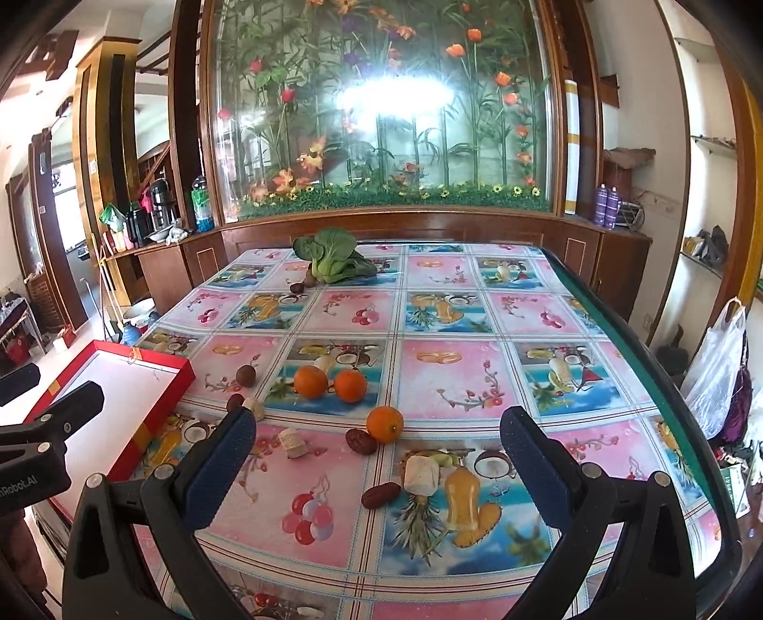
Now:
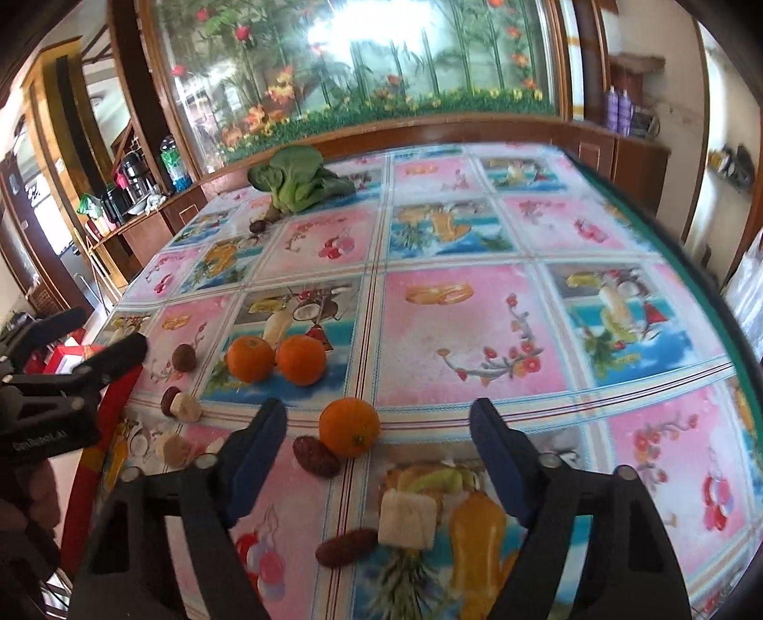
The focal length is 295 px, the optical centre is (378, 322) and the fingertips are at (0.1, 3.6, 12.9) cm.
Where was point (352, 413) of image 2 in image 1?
[390, 414]
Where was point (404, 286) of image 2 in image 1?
[415, 350]
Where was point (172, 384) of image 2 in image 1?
[234, 393]
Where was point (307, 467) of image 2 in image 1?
[354, 449]
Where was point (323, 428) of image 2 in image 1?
[370, 422]
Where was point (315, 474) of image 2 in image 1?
[359, 453]
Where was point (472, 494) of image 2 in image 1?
[458, 468]
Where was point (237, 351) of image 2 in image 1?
[304, 375]
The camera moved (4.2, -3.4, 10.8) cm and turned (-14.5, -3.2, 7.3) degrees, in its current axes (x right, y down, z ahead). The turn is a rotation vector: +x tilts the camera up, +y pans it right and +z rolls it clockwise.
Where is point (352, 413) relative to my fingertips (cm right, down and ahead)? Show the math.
Same point in image 1: (390, 414)
Lens distortion: small
Corrected for the turn = (390, 414) rotated by (14.5, 3.2, -7.3) degrees = (412, 334)
Disparity in y = 334 - 413 = -79 px
Pixels from centre = 334 - 322 = 12 px
Depth = (focal length × move down - pixels from centre × move ahead) / disparity = (295 × (-3.4) - 12 × 10.8) / (-79) = (-1003 - 129.6) / (-79) = -1132.6 / (-79) = 14.3 cm
Right of the camera ≈ -1.3 cm
Down from the camera ≈ 4.6 cm
Offset = (right, down, depth) - fingertips = (-1.3, 4.6, 14.3) - (0.1, 3.6, 12.9) = (-1.4, 1.0, 1.4) cm
Is that point where the fingertips would close? maybe
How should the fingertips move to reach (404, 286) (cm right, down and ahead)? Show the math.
Same point in image 1: (415, 350)
Lens distortion: small
Corrected for the turn = (415, 350) rotated by (14.5, 3.2, -7.3) degrees = (431, 269)
Disparity in x = 431 - 404 = 27 px
Pixels from centre = 431 - 378 = 53 px
Depth = (focal length × move right - pixels from centre × move ahead) / disparity = (295 × 4.2 - 53 × 10.8) / 27 = (1239 - 572.4) / 27 = 666.6 / 27 = 24.7 cm
Right of the camera = (x - centre x) × depth / focal length = (404 - 378) × 24.7 / 295 = 2.2 cm
Down from the camera = (y - centre y) × depth / focal length = (286 - 322) × 24.7 / 295 = -3.0 cm
Offset = (right, down, depth) - fingertips = (2.2, -3.0, 24.7) - (0.1, 3.6, 12.9) = (2.1, -6.6, 11.8) cm
Is that point where the fingertips would close? no
